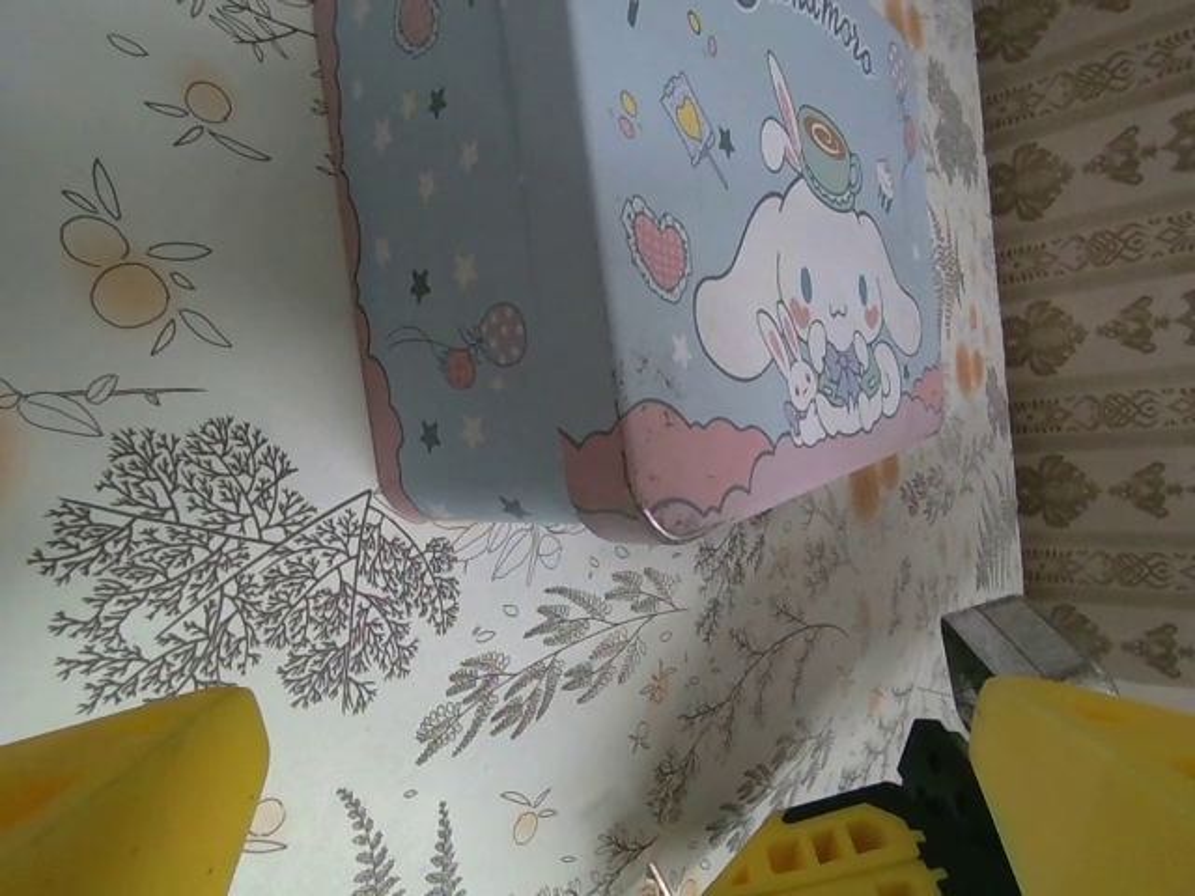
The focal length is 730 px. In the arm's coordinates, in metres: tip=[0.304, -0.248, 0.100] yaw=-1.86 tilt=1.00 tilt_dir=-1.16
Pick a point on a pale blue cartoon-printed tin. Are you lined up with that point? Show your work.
Pale blue cartoon-printed tin: at (637, 223)
Going straight down, the gripper lands at: (298, 653)
Offset right in the picture: about 0.016 m
Offset up in the picture: about 0.074 m
Picture right, in the arm's axes = (cos(yaw), sin(yaw)) = (cos(-1.86), sin(-1.86)) = (-0.285, -0.958)
Picture up, in the arm's axes = (-sin(yaw), cos(yaw)) = (0.958, -0.285)
Move = offset right * picture right + offset up * picture up = 0.016 * (-0.285, -0.958) + 0.074 * (0.958, -0.285) = (0.066, -0.036) m
Target = tip + move = (0.304, -0.248) + (0.066, -0.036) = (0.370, -0.284) m
Distance to move = sqrt(0.066^2 + (-0.036)^2) = 0.075 m
Lined up (within 0.02 m)? 0.075 >= 0.02, so no
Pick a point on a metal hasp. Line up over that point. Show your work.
Metal hasp: at (1001, 635)
Going straight down, the gripper lands at: (298, 653)
Offset right in the picture: about 0.137 m
Offset up in the picture: about -0.003 m
Picture right, in the arm's axes = (cos(yaw), sin(yaw)) = (cos(-1.86), sin(-1.86)) = (-0.285, -0.958)
Picture up, in the arm's axes = (-sin(yaw), cos(yaw)) = (0.958, -0.285)
Move = offset right * picture right + offset up * picture up = 0.137 * (-0.285, -0.958) + (-0.003) * (0.958, -0.285) = (-0.042, -0.130) m
Target = tip + move = (0.304, -0.248) + (-0.042, -0.130) = (0.262, -0.378) m
Distance to move = sqrt((-0.042)^2 + (-0.130)^2) = 0.137 m
Lined up before moving (within 0.02 m)? 0.137 >= 0.02, so no
